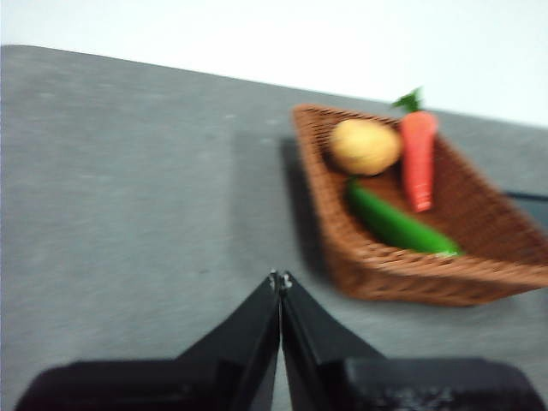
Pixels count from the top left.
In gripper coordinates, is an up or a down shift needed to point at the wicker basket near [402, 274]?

down

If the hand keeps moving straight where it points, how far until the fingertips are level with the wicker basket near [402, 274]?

approximately 4.2 in

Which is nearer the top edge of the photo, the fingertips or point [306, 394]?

the fingertips

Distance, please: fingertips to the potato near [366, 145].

approximately 12.3 in

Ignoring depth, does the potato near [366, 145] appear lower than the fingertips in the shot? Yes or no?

no

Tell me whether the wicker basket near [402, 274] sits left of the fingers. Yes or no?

no

